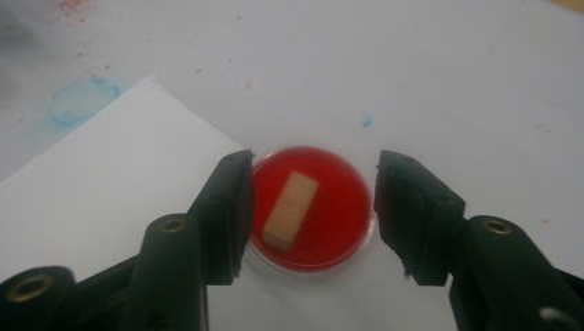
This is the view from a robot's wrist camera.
> Where in the image can you see a small tan wooden block? Not visible? Then just say "null".
[291, 208]
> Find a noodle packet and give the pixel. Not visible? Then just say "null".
null
